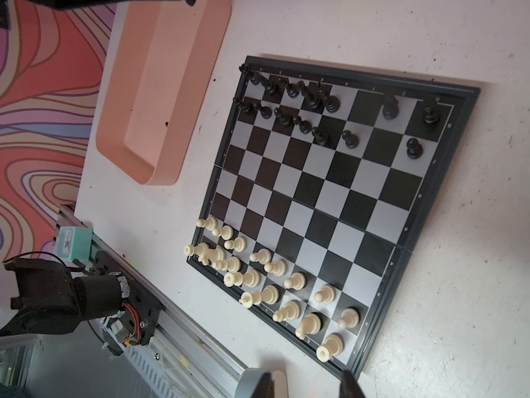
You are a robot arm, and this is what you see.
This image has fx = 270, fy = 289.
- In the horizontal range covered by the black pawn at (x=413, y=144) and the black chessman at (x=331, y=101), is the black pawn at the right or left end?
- right
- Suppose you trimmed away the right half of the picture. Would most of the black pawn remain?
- no
